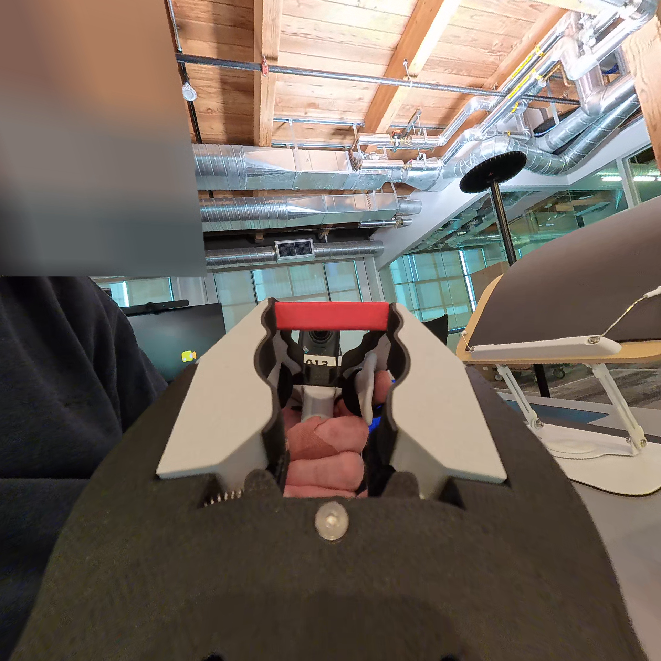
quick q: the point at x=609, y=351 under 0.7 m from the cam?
yes
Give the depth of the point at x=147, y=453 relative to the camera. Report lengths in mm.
64 mm
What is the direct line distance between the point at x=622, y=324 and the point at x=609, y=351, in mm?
41 mm
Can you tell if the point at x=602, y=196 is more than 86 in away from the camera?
yes
